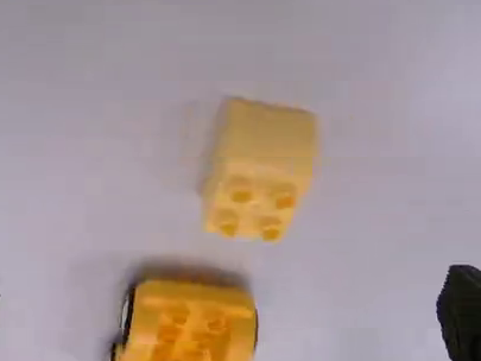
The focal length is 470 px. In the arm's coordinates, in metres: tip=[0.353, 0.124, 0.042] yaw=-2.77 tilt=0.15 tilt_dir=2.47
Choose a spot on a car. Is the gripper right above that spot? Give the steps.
Car: at (188, 327)
Spot straight below the gripper: (203, 97)
Offset right in the image ≈ -0.011 m
Offset up in the image ≈ -0.101 m
Image right, in the arm's axes = (cos(yaw), sin(yaw)) = (cos(-2.77), sin(-2.77)) = (-0.932, -0.363)
Image up, in the arm's axes = (-sin(yaw), cos(yaw)) = (0.363, -0.932)
Move = offset right · image right + offset up · image up = -0.011 · (-0.932, -0.363) + (-0.101) · (0.363, -0.932) = (-0.026, 0.098) m
Target = tip + move = (0.353, 0.124) + (-0.026, 0.098) = (0.327, 0.222) m
Distance to move = √((-0.026)² + 0.098²) = 0.101 m
Lined up (within 0.02 m)? 0.101 ≥ 0.02, so no
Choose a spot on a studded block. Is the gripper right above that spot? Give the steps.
Studded block: at (260, 168)
Spot straight below the gripper: (203, 97)
Offset right in the image ≈ 0.018 m
Offset up in the image ≈ -0.018 m
Image right, in the arm's axes = (cos(yaw), sin(yaw)) = (cos(-2.77), sin(-2.77)) = (-0.932, -0.363)
Image up, in the arm's axes = (-sin(yaw), cos(yaw)) = (0.363, -0.932)
Move = offset right · image right + offset up · image up = 0.018 · (-0.932, -0.363) + (-0.018) · (0.363, -0.932) = (-0.023, 0.010) m
Target = tip + move = (0.353, 0.124) + (-0.023, 0.010) = (0.330, 0.134) m
Distance to move = √((-0.023)² + 0.010²) = 0.025 m
Lined up (within 0.02 m)? 0.025 ≥ 0.02, so no
